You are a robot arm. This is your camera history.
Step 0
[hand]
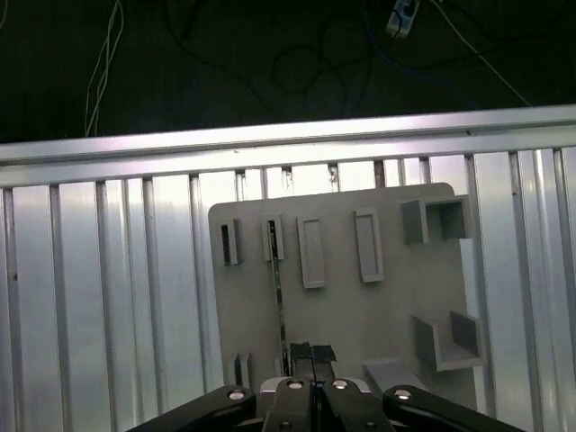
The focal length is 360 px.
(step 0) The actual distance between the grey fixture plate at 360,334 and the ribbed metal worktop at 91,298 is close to 22.8 cm.
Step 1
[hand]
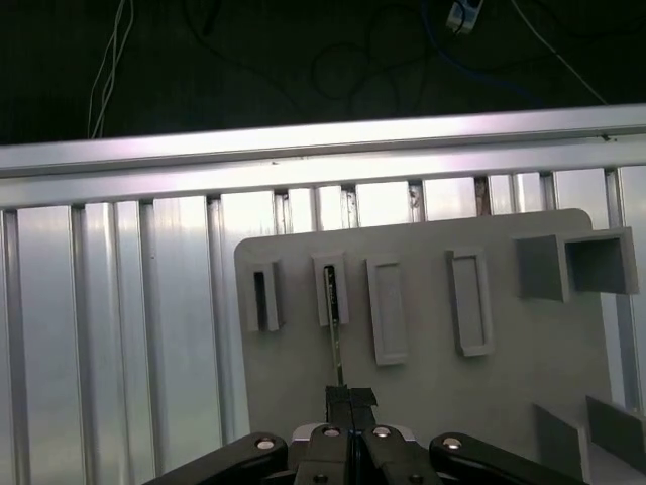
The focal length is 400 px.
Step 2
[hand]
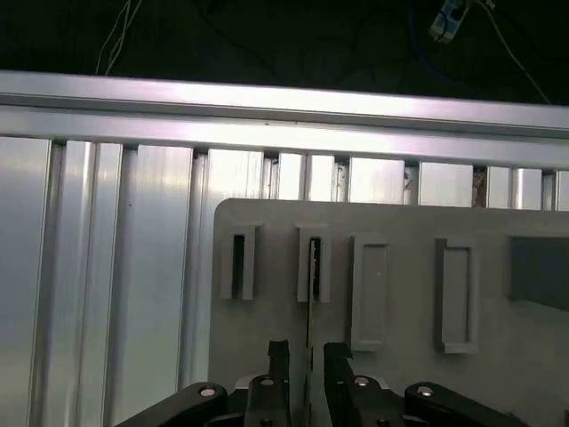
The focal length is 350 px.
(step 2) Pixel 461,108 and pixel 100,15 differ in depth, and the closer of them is pixel 461,108.
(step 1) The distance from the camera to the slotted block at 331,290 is 20.7 cm.
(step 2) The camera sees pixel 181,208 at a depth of 19.7 cm.
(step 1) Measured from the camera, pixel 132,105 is 106.3 cm away.
